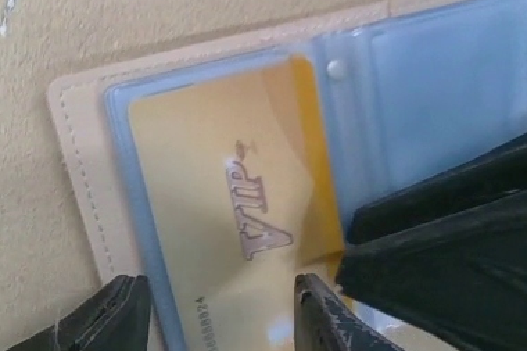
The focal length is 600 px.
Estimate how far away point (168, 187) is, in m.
0.161
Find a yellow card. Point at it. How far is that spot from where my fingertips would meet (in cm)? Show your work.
Where the fingertips would meet: at (218, 288), depth ≈ 14.8 cm
Yellow card: at (226, 133), depth ≈ 16.6 cm
Forward = object depth − fingertip depth = 16.6 − 14.8 = 1.8 cm
Right of the fingertips ≈ 0.1 cm
Down from the fingertips ≈ -4.0 cm
Distance = √(forward² + right² + down²) = √(1.8² + 0.1² + (-4.0)²) = 4.4 cm
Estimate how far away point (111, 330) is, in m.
0.104
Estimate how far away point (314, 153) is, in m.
0.174
